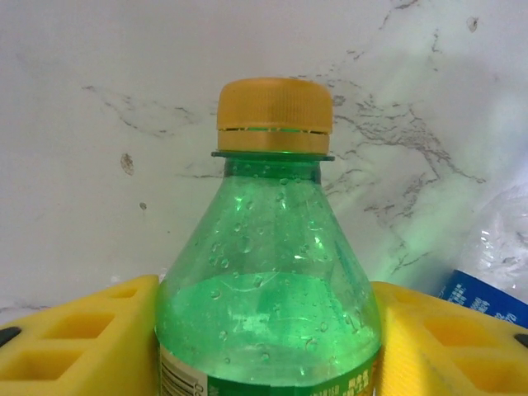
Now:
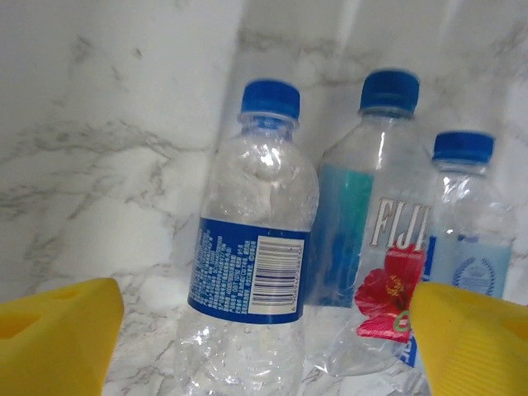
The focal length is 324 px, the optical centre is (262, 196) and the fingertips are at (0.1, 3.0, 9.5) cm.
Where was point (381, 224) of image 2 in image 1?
out of view
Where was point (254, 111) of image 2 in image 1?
out of view
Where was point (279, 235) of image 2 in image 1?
out of view
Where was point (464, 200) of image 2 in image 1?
out of view
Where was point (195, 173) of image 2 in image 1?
[455, 205]
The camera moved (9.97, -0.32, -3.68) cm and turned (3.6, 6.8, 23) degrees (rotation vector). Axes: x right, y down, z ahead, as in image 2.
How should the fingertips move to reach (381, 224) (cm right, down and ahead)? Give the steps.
In image 1: out of view, so can't triangulate
Depth by eye ≈ 15.8 cm
Right of the camera = (x - centre x) · depth / focal length = (381 - 262) · 15.8 / 324 = 5.8 cm
Down from the camera = (y - centre y) · depth / focal length = (224 - 196) · 15.8 / 324 = 1.4 cm
From the fingertips = (right, down, depth) - fingertips = (5.8, 1.4, 15.8) - (0.1, 3.0, 9.5) = (5.7, -1.6, 6.3) cm
Between the fingers? no
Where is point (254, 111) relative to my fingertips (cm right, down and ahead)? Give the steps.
In image 1: out of view, so can't triangulate
Depth by eye ≈ 15.9 cm
Right of the camera = (x - centre x) · depth / focal length = (254 - 262) · 15.9 / 324 = -0.4 cm
Down from the camera = (y - centre y) · depth / focal length = (111 - 196) · 15.9 / 324 = -4.2 cm
From the fingertips = (right, down, depth) - fingertips = (-0.4, -4.2, 15.9) - (0.1, 3.0, 9.5) = (-0.5, -7.2, 6.4) cm
Between the fingers? no
